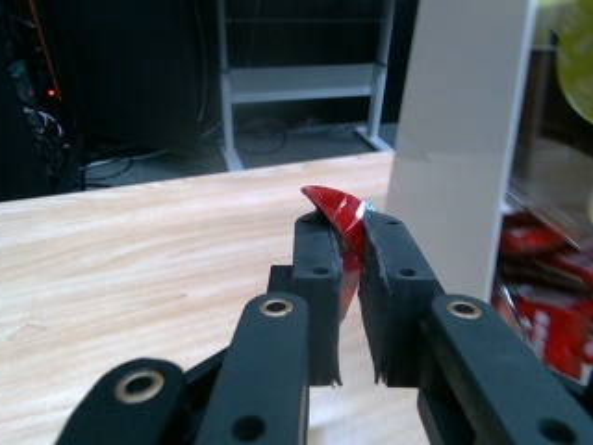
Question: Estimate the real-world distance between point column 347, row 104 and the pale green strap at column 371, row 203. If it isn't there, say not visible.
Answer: not visible

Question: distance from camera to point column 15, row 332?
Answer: 26.7cm

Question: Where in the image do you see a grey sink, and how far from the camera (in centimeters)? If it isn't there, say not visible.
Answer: not visible

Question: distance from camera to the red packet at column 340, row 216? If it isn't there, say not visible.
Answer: 10.9cm

